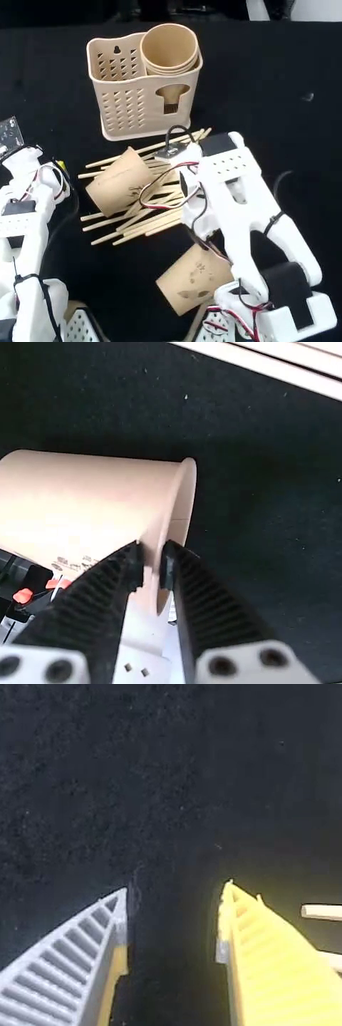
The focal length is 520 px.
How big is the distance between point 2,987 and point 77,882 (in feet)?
0.184

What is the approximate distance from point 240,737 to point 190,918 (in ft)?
0.205

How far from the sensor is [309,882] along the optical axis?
0.168 metres

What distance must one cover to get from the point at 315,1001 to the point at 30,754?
0.110 meters

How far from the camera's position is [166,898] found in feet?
0.522

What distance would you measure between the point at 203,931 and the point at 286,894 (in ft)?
0.097

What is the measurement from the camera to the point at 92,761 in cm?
16.2

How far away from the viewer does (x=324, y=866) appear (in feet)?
0.557

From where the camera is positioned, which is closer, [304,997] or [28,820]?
[304,997]

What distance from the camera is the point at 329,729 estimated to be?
17.9 centimetres

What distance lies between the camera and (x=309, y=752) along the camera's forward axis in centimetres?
17.6

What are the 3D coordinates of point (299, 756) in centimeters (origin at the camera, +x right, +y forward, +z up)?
(4.4, 17.5, 3.3)

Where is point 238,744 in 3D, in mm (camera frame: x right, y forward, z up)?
(22, 172, 37)

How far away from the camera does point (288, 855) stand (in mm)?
168

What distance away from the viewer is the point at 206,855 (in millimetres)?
164

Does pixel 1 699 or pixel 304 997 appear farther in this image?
pixel 1 699

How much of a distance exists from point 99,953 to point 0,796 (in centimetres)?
6.6

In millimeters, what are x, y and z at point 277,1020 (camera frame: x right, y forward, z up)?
(18, 91, -28)

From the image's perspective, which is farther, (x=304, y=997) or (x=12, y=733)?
(x=12, y=733)

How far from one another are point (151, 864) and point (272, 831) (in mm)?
41

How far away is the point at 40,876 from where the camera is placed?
0.505ft
